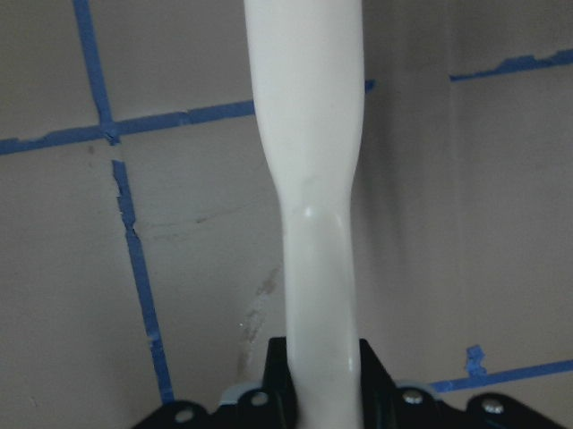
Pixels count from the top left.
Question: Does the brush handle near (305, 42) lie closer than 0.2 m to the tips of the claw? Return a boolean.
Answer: True

